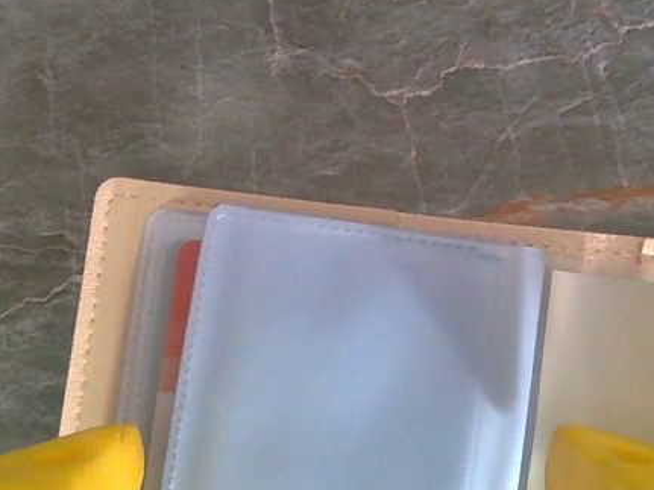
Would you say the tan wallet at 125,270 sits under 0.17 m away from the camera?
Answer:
Yes
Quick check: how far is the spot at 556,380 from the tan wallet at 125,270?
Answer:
Straight line: 0.085 m.
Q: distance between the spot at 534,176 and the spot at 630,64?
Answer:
Somewhere around 0.028 m.
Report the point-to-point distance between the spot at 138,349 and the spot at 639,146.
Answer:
~0.104 m
